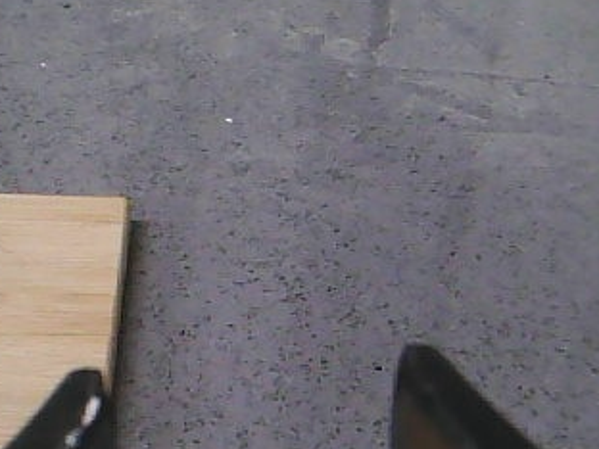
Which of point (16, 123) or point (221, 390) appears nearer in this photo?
point (221, 390)

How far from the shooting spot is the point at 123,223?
0.396 m

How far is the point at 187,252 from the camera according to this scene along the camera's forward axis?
0.411 meters

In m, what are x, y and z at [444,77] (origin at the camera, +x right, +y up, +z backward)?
(0.084, 0.085, -0.549)

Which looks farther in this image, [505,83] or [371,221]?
[505,83]

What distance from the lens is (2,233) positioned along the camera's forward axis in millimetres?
384

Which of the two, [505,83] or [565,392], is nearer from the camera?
[565,392]

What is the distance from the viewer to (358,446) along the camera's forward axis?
0.338 metres

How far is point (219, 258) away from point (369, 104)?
15.5cm

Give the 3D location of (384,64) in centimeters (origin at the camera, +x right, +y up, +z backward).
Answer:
(5.0, 9.5, -55.9)

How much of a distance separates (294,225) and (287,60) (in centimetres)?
15.5

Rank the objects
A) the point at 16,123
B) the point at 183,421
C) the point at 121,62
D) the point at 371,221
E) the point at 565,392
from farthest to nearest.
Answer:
the point at 121,62 → the point at 16,123 → the point at 371,221 → the point at 565,392 → the point at 183,421

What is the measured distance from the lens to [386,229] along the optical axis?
17.11 inches

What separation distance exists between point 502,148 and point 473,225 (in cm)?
7.1

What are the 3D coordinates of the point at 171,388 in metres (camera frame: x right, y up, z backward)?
(-0.047, -0.060, -0.350)

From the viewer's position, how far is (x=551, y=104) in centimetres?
53.4

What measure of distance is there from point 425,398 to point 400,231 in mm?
334

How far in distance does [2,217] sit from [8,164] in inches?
2.60

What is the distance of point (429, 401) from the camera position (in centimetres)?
10.1

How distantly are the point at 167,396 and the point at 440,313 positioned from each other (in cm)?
11.9

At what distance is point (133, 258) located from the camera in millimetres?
404

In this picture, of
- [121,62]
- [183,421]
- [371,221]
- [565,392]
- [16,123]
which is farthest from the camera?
[121,62]

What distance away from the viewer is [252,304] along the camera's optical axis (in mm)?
389
